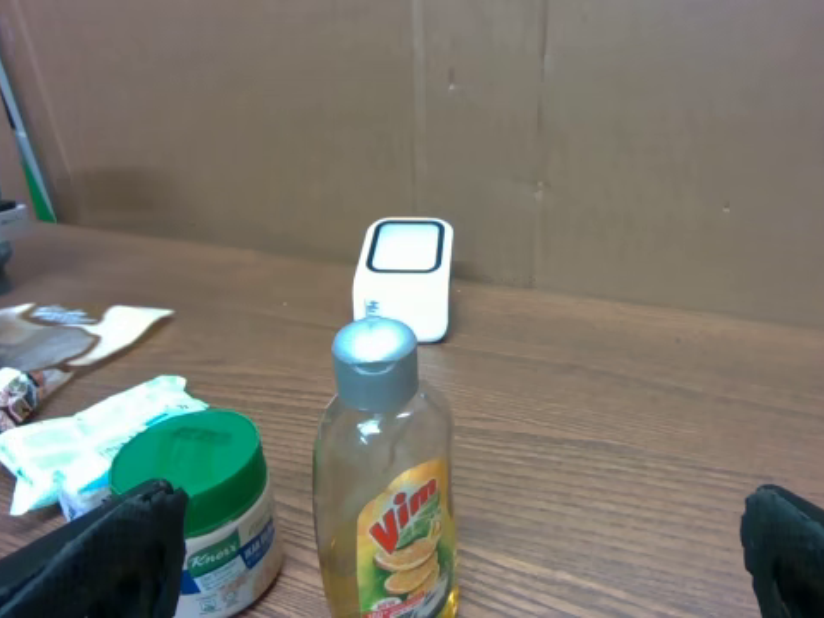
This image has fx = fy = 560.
Looking at the gripper, is the jar off to its left or its right?
Left.
Is 20 cm more than the distance from the fingertips to the bottle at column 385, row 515? Write 1 for yes and 0 for no.
1
how far do I still have to push forward to be even with the jar
Roughly 13.7 cm.
